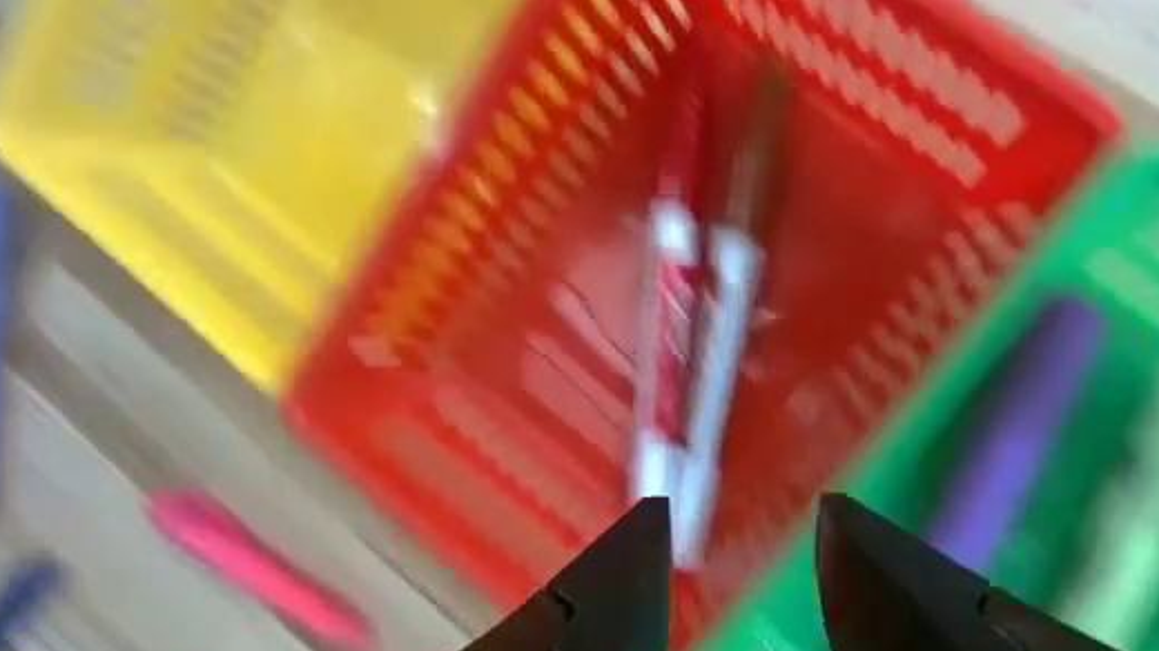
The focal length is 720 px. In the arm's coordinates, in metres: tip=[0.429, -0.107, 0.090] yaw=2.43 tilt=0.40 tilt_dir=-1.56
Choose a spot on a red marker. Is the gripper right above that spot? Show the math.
Red marker: pixel (195, 520)
Going straight down, the gripper lands at: (809, 448)
Error right in the picture ≈ -0.197 m
Error up in the picture ≈ -0.030 m
Picture right, in the arm's axes = (cos(yaw), sin(yaw)) = (cos(2.43), sin(2.43)) = (-0.757, 0.653)
Picture up, in the arm's axes = (-sin(yaw), cos(yaw)) = (-0.653, -0.757)
Move = error right × picture right + error up × picture up = -0.197 × (-0.757, 0.653) + (-0.030) × (-0.653, -0.757) = (0.169, -0.106) m
Goal = tip + move = (0.429, -0.107) + (0.169, -0.106) = (0.598, -0.213) m
Length of the move = √(0.169² + (-0.106)²) = 0.199 m
Lined up (within 0.02 m)? 0.199 ≥ 0.02, so no
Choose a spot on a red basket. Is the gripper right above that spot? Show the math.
Red basket: pixel (462, 397)
Going straight down, the gripper lands at: (809, 448)
Error right in the picture ≈ -0.098 m
Error up in the picture ≈ 0.012 m
Picture right, in the arm's axes = (cos(yaw), sin(yaw)) = (cos(2.43), sin(2.43)) = (-0.757, 0.653)
Picture up, in the arm's axes = (-sin(yaw), cos(yaw)) = (-0.653, -0.757)
Move = error right × picture right + error up × picture up = -0.098 × (-0.757, 0.653) + 0.012 × (-0.653, -0.757) = (0.066, -0.073) m
Goal = tip + move = (0.429, -0.107) + (0.066, -0.073) = (0.495, -0.180) m
Length of the move = √(0.066² + (-0.073)²) = 0.098 m
Lined up (within 0.02 m)? 0.098 ≥ 0.02, so no
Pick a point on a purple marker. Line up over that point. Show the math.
Purple marker: pixel (1048, 368)
Going straight down, the gripper lands at: (809, 448)
Error right in the picture ≈ 0.056 m
Error up in the picture ≈ 0.022 m
Picture right, in the arm's axes = (cos(yaw), sin(yaw)) = (cos(2.43), sin(2.43)) = (-0.757, 0.653)
Picture up, in the arm's axes = (-sin(yaw), cos(yaw)) = (-0.653, -0.757)
Move = error right × picture right + error up × picture up = 0.056 × (-0.757, 0.653) + 0.022 × (-0.653, -0.757) = (-0.057, 0.020) m
Goal = tip + move = (0.429, -0.107) + (-0.057, 0.020) = (0.372, -0.087) m
Length of the move = √((-0.057)² + 0.020²) = 0.060 m
Lined up to begin with (within 0.02 m)? 0.060 ≥ 0.02, so no
